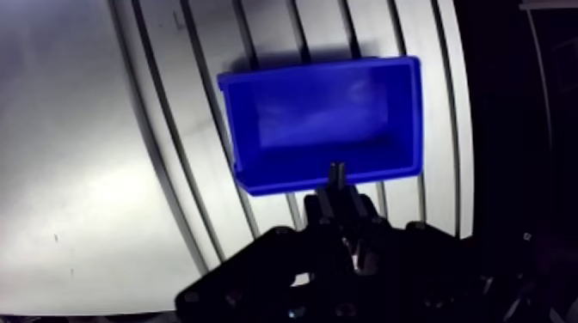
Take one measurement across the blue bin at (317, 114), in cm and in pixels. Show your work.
Actual size ≈ 16.8 cm
Edge pixels: (231, 135), (421, 115)
Size in pixels = √((421 − 231)² + (135 − 115)²) = 191 px
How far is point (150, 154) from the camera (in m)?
0.330
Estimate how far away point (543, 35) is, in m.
1.119
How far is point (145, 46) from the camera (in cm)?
30.5
